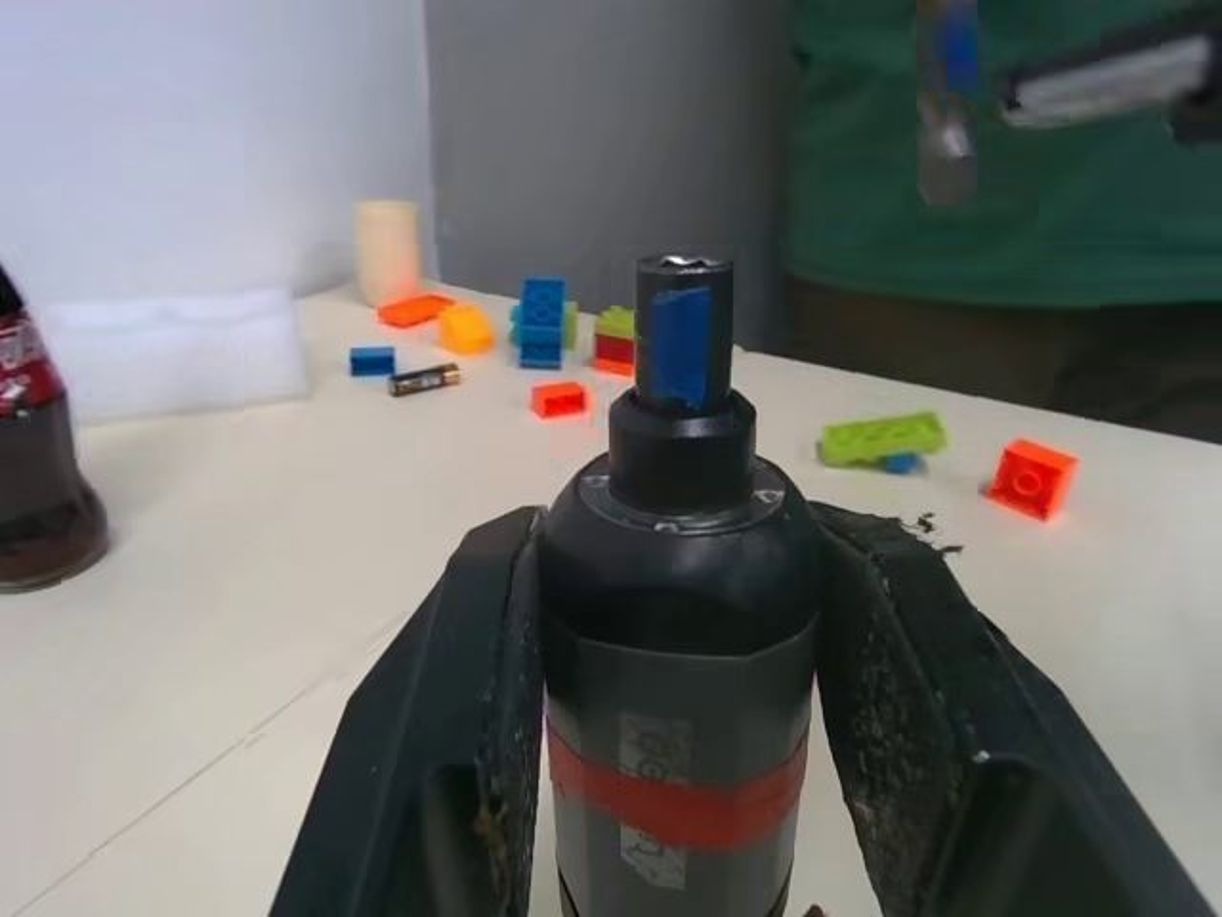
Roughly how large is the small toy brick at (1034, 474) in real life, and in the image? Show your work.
Real span ≈ 3.6 cm
Edges: (1020, 511), (1045, 448)
Span in pixels = sqrt((1045 - 1020)^2 + (511 - 448)^2) = 68 px
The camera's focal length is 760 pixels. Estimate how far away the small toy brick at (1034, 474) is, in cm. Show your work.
Depth = focal length * real span / span in pixels = 760 * 3.6 / 68 = 40.2 cm
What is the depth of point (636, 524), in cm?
8.0
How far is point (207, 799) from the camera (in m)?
0.23
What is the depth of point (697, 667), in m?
0.08
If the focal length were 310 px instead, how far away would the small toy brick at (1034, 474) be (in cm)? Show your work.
Depth = focal length * real span / span in pixels = 310 * 3.6 / 68 = 16.4 cm
